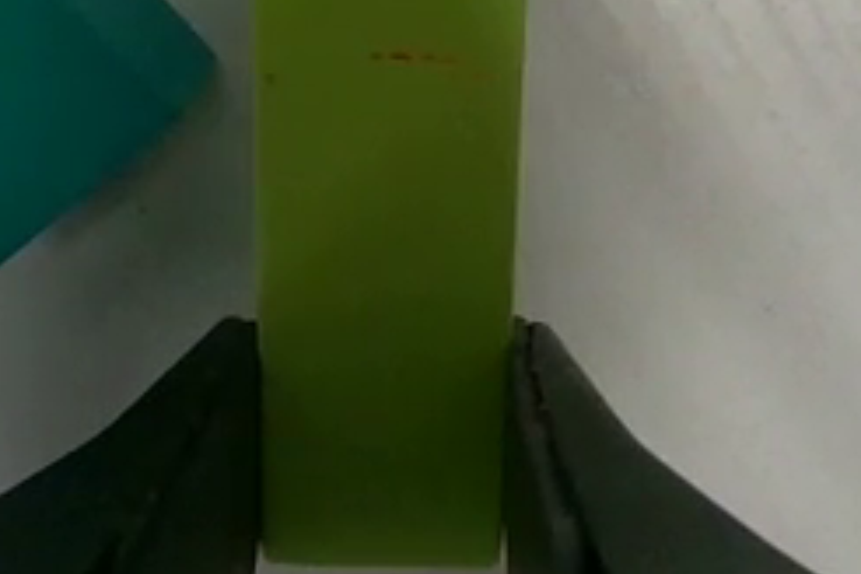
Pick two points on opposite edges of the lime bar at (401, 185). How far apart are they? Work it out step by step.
Real size ≈ 2.4 cm
Edge pixels: (260, 185), (516, 185)
Size in the image = 516 - 260 = 256 px
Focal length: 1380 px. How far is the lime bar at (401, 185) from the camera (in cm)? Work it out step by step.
Depth = focal length · real size / size in the image = 1380 · 2.4 / 256 = 12.9 cm
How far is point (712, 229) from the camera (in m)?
0.160
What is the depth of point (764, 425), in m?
0.169
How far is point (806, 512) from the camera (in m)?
0.173
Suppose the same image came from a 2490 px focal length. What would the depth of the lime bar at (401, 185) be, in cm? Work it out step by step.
Depth = focal length · real size / size in the image = 2490 · 2.4 / 256 = 23.3 cm
